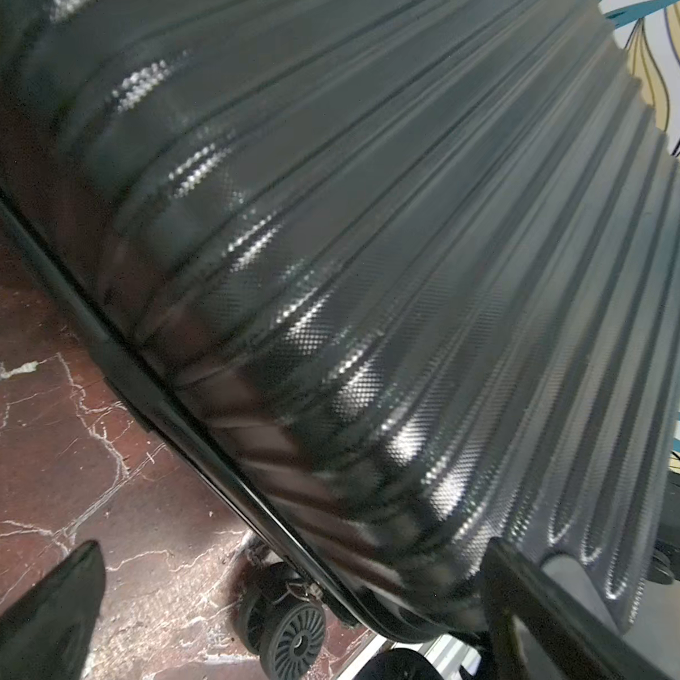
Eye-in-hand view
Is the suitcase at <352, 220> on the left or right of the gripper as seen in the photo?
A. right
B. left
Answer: A
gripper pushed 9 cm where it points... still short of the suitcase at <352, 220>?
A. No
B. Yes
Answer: A
